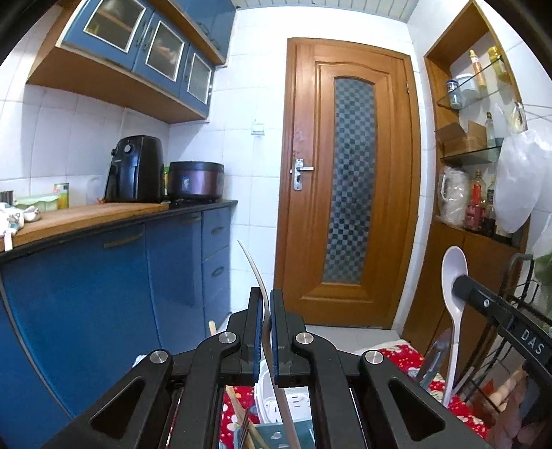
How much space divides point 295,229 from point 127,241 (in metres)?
0.948

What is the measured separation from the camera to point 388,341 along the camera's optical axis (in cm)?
117.1

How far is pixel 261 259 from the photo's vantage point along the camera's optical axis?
1.378 m

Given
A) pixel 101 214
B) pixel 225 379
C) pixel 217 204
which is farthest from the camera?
pixel 217 204

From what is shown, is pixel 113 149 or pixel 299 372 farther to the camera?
pixel 113 149

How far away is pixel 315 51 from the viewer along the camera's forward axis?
3.632 feet

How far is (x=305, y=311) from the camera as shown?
1.358 metres

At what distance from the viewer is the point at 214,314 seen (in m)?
1.183

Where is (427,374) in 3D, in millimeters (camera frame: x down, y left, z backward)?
(149, -158, -147)

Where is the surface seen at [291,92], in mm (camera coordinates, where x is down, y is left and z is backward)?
(-802, -101, -1177)

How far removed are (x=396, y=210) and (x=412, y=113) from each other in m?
0.650

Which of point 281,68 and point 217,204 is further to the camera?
point 281,68

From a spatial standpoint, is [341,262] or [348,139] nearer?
[348,139]

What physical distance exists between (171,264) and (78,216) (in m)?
0.412

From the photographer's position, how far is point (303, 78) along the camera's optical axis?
115.2 centimetres

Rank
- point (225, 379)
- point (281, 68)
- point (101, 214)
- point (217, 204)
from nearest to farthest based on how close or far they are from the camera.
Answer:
point (225, 379) → point (101, 214) → point (217, 204) → point (281, 68)

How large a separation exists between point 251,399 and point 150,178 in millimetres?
837

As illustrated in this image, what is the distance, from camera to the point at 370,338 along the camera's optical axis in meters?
1.217

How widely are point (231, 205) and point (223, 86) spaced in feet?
2.676

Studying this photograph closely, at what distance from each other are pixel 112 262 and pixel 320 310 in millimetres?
1232

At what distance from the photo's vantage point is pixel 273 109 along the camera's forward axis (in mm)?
1231

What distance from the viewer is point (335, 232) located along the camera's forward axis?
127.6cm

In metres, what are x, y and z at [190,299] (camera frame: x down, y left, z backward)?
(0.332, 0.378, -0.891)
